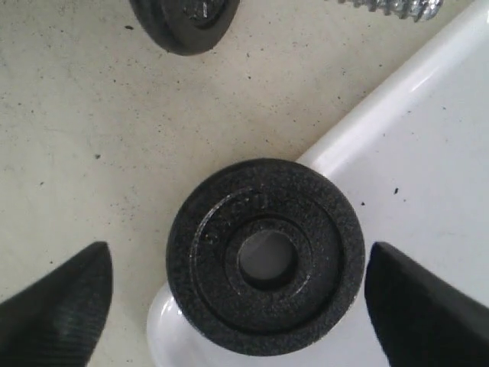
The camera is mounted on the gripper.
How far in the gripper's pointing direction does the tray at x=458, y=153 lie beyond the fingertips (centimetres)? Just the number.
7.4

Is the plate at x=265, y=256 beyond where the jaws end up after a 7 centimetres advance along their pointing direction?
no

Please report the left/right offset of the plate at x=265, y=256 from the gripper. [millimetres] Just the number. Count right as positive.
+12

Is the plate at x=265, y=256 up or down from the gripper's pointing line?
down

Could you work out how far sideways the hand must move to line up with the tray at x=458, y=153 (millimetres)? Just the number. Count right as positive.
+107

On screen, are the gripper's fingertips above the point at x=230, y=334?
yes

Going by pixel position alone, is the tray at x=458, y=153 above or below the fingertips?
above

